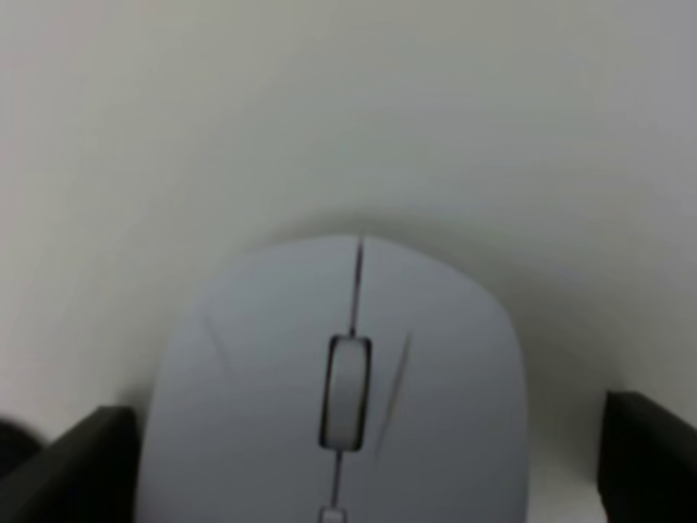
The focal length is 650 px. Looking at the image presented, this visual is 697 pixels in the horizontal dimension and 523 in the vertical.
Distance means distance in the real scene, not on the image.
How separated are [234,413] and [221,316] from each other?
1.5 centimetres

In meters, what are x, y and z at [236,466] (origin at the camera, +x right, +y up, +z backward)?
(-0.016, -0.029, -0.096)

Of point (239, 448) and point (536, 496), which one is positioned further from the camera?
point (536, 496)

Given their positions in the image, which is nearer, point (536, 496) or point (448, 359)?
point (448, 359)

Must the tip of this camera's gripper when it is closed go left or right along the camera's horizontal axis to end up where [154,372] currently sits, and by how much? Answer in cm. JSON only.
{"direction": "left", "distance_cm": 4.0}

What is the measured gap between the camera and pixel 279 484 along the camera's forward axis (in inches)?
3.76

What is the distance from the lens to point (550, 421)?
4.83 inches

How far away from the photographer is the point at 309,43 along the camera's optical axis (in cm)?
10.9

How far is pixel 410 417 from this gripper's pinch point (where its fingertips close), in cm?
2.6

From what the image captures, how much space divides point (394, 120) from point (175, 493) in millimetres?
69

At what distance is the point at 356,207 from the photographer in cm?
11.5

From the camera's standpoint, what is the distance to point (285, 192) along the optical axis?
11.4 cm

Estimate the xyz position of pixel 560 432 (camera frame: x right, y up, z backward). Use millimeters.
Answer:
(40, -31, -123)

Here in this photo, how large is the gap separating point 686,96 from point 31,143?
0.11 meters

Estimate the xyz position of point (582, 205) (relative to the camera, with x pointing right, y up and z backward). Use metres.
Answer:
(0.041, 0.011, -0.115)

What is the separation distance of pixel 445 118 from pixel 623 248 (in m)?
0.04

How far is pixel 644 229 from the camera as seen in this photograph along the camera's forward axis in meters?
0.12

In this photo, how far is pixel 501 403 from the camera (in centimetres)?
9.7

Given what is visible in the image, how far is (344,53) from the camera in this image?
0.11m

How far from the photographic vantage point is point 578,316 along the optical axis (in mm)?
119

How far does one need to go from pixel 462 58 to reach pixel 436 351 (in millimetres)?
49

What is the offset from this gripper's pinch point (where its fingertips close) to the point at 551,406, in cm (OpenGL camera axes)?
(3.3, 0.5, -0.2)

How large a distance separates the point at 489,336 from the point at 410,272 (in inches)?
0.60
